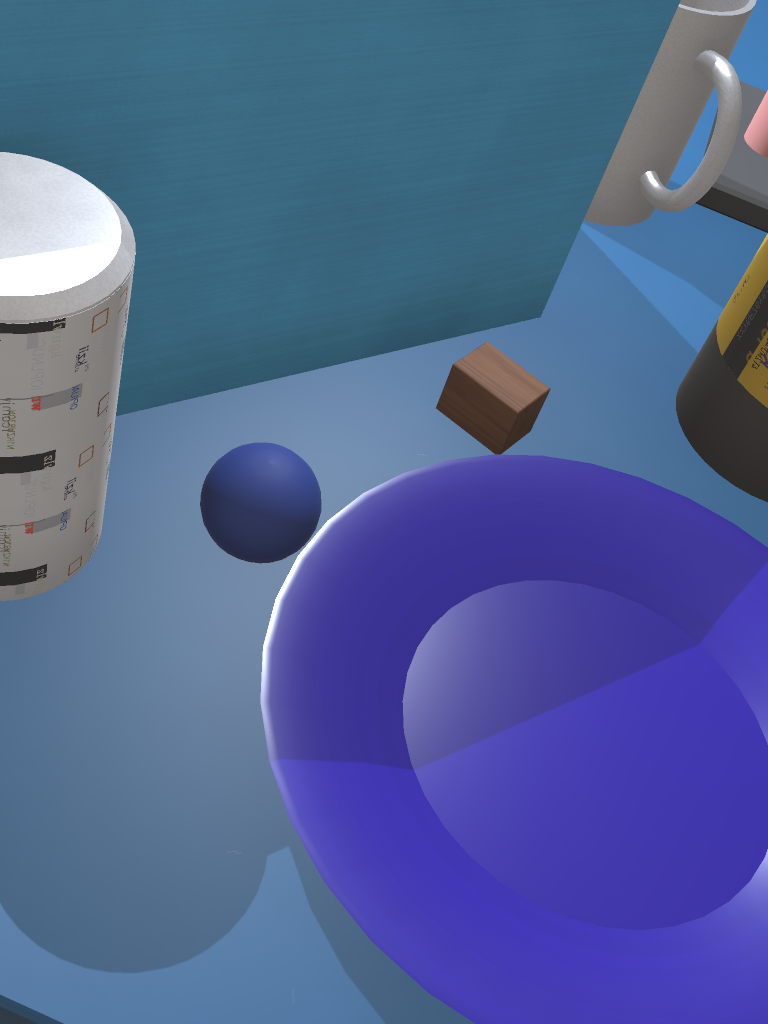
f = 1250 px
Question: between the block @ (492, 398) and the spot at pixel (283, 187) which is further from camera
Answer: The block @ (492, 398)

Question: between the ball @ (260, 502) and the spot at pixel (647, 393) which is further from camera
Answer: The spot at pixel (647, 393)

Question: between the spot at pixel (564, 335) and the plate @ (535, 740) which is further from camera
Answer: The spot at pixel (564, 335)

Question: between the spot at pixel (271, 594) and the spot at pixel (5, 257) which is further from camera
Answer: The spot at pixel (271, 594)

